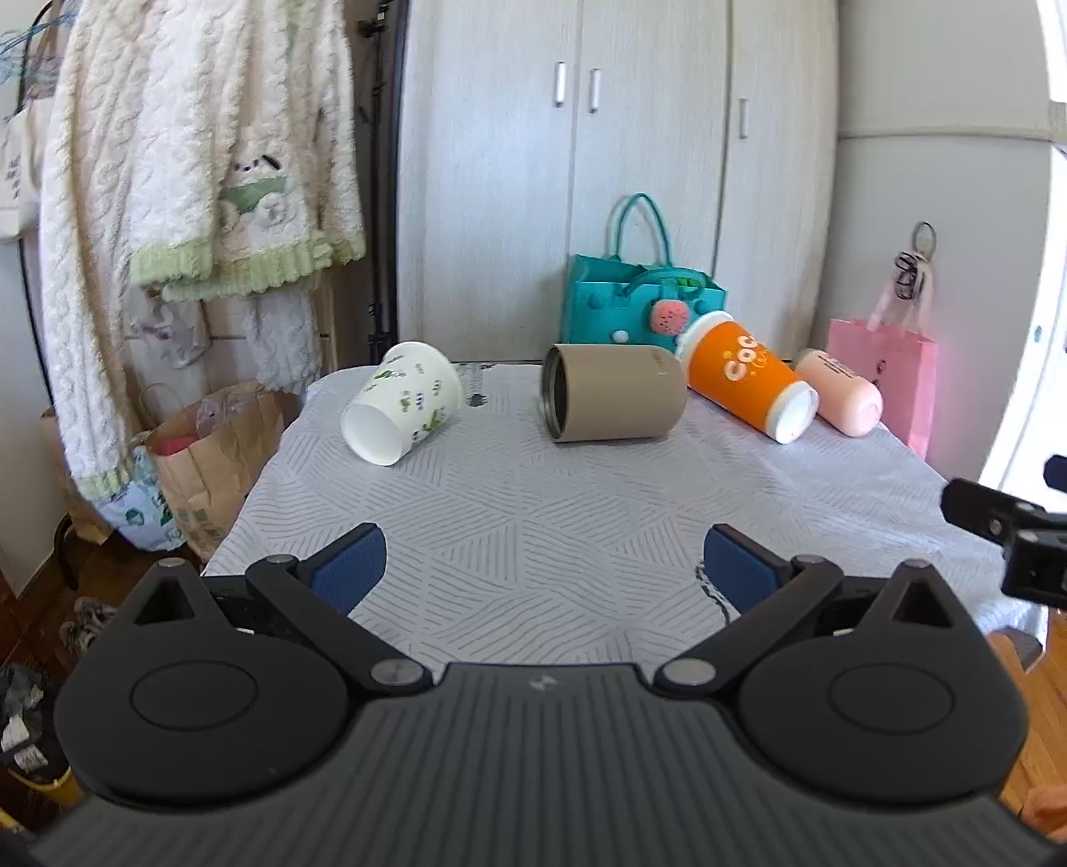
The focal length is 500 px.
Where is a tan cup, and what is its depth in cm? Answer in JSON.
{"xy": [598, 393], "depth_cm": 35.2}
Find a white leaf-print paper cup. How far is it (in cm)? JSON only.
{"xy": [413, 393], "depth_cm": 33.6}
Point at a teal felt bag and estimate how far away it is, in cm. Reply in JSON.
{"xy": [609, 299], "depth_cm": 83.1}
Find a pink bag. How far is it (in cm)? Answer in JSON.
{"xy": [894, 356], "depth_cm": 80.5}
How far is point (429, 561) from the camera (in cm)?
25.7
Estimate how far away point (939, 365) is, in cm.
73.7
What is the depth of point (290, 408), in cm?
103.1
